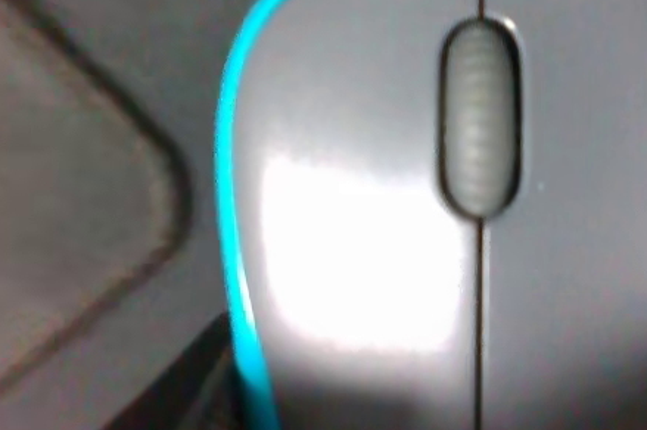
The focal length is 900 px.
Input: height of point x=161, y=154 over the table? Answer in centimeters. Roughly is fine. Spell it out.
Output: Zero centimetres.
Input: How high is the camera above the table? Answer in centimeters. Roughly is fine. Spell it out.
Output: Fourteen centimetres.
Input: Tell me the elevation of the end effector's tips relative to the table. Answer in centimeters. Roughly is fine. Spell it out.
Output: Four centimetres.
